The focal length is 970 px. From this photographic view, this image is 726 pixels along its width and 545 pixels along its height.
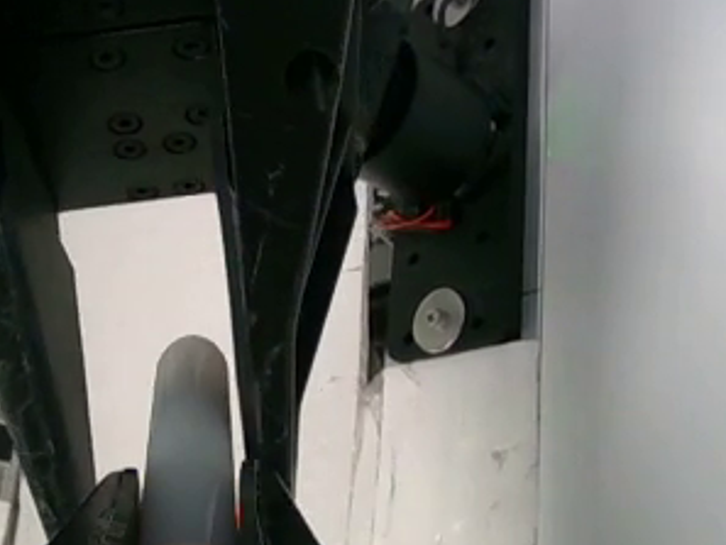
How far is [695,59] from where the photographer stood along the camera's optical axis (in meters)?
0.398

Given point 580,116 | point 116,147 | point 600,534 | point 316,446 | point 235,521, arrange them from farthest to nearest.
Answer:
point 316,446
point 580,116
point 600,534
point 116,147
point 235,521

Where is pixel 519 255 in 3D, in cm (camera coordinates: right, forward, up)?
(6.4, 42.1, 0.6)

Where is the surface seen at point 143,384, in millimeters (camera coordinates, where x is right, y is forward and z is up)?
(-145, 623, -74)

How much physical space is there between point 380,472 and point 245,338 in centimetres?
30.6

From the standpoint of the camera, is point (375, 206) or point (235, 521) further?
point (375, 206)

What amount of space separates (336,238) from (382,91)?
7.39 inches

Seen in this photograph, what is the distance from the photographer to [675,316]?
367mm

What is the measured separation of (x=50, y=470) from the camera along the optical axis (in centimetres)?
15.5

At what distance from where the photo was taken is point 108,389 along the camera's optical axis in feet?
2.155

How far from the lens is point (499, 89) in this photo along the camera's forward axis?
0.459m

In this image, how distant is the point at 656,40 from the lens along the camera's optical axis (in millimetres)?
415

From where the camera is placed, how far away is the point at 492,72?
1.537 ft

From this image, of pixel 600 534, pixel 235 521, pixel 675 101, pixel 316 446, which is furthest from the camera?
pixel 316 446

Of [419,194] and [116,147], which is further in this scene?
[419,194]

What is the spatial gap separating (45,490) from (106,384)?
0.522 meters

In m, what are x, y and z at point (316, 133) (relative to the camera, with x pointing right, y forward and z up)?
(-0.007, 0.145, 0.020)

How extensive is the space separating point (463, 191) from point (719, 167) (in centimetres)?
11.0

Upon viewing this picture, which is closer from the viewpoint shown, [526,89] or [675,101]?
[675,101]

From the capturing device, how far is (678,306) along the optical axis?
367mm

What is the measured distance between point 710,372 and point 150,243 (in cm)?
42.5

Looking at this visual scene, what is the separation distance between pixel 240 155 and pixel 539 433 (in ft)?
0.901

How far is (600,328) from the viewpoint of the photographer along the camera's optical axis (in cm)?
38.9
